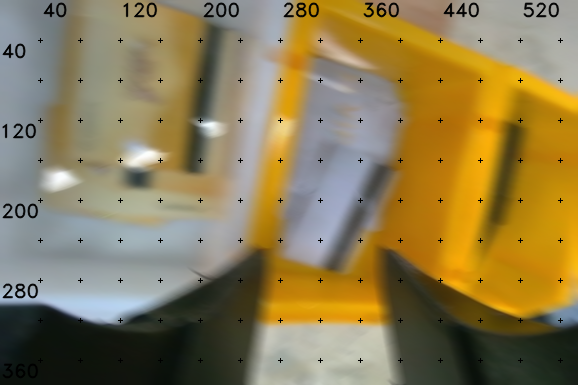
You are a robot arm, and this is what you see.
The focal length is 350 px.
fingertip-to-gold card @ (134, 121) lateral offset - left by 0.100 meters
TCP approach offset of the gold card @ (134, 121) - 0.072 meters
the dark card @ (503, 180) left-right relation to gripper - right
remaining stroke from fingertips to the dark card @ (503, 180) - 0.128 meters
